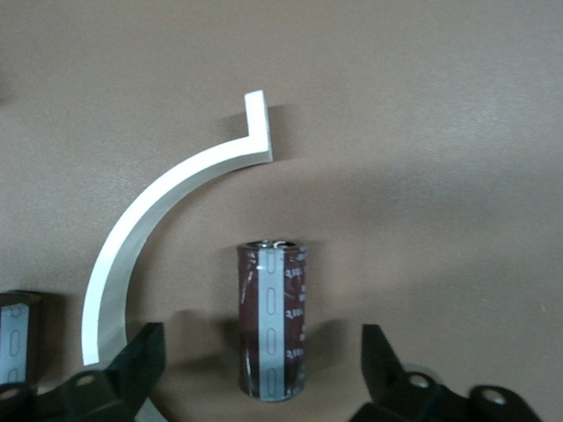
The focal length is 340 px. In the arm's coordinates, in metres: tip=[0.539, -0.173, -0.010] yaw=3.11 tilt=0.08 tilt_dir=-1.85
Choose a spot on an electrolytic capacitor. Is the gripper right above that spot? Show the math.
Electrolytic capacitor: at (273, 321)
Going straight down, the gripper lands at: (262, 343)
Gap right in the image ≈ 0.005 m
Gap up in the image ≈ 0.021 m
Image right, in the arm's axes = (cos(yaw), sin(yaw)) = (cos(3.11), sin(3.11)) = (-1.000, 0.032)
Image up, in the arm's axes = (-sin(yaw), cos(yaw)) = (-0.032, -1.000)
Move = gap right · image right + gap up · image up = 0.005 · (-1.000, 0.032) + 0.021 · (-0.032, -1.000) = (-0.006, -0.021) m
Goal = tip + move = (0.539, -0.173) + (-0.006, -0.021) = (0.533, -0.194) m
Distance to move = √((-0.006)² + (-0.021)²) = 0.022 m
Lined up (within 0.02 m)? 0.022 ≥ 0.02, so no
